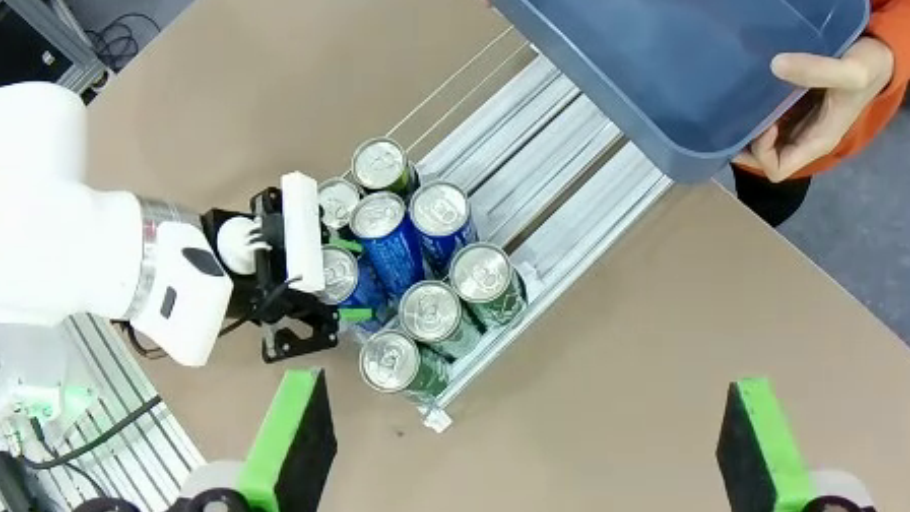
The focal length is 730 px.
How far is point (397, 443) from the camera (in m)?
0.69
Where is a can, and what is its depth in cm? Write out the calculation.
Pixel: (378, 222)
Endpoints: (366, 254), (414, 231)
Size in the image = √((414 − 366)² + (254 − 231)²) = 53 px
Actual size ≈ 4.6 cm
Depth = focal length × actual size / size in the image = 730 × 4.6 / 53 = 63.4 cm
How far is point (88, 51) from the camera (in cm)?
180.7
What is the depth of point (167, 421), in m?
0.85
